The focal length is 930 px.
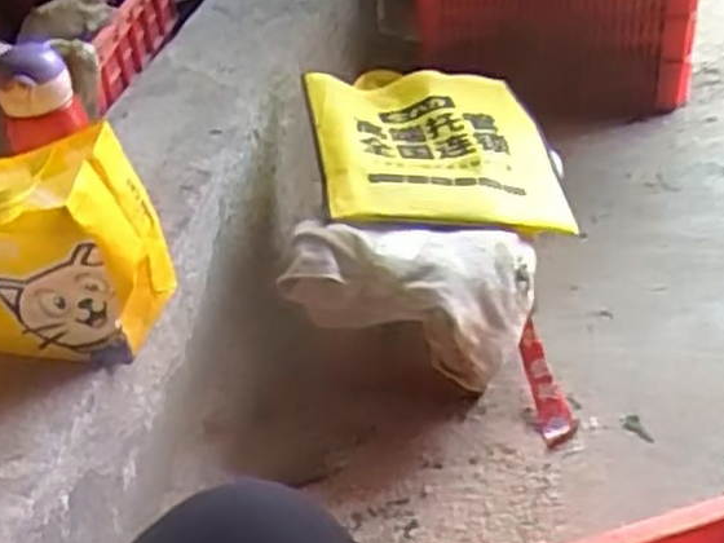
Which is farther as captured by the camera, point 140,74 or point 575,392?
point 140,74

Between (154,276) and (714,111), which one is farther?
(714,111)

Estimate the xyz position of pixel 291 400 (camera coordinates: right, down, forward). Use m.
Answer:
(-0.082, 0.148, 1.073)

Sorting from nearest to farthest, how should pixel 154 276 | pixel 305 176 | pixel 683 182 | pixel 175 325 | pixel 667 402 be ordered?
pixel 154 276 < pixel 175 325 < pixel 667 402 < pixel 305 176 < pixel 683 182

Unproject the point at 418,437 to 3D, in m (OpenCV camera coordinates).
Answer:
(0.062, 0.185, 1.038)

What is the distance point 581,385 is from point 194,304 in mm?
456

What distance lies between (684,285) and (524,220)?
0.31m

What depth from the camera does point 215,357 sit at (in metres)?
1.09

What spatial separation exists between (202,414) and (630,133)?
3.125 feet

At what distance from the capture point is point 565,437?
1032 mm

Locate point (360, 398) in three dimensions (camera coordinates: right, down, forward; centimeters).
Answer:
(-0.2, 14.6, 106.7)

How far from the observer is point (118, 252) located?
76.2cm

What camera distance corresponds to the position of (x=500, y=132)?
116.5 centimetres

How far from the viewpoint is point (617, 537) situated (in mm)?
582

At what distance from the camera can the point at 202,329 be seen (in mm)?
1043

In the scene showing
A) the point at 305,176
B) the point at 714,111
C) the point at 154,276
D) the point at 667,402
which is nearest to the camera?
the point at 154,276

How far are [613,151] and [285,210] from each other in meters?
0.59

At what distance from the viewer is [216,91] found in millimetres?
1216

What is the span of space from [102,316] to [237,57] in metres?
0.58

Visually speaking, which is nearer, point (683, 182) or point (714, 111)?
point (683, 182)

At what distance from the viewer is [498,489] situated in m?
0.98

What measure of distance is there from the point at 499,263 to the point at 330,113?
28.4 centimetres

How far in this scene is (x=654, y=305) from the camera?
3.983 feet
